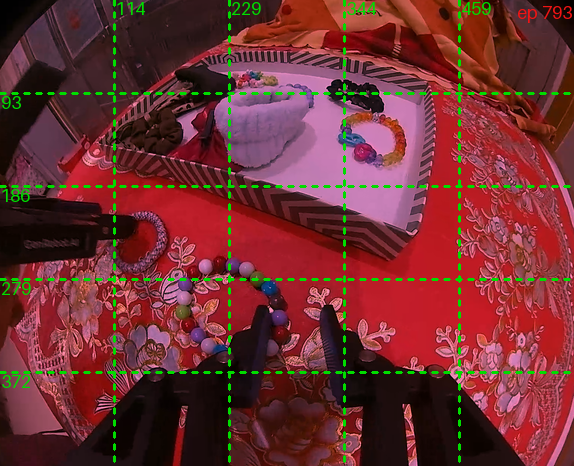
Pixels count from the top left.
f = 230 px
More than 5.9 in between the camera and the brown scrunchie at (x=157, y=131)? Yes
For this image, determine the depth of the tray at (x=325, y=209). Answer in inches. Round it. 5 in
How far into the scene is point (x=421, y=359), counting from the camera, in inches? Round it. 4 in
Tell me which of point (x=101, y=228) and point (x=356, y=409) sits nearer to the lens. Point (x=356, y=409)
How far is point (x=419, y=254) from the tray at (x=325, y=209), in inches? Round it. 3 in
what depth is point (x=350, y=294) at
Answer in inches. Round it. 5 in
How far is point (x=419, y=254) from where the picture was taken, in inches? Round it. 5 in
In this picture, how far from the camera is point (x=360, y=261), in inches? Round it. 5 in
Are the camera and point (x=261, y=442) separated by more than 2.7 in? Yes
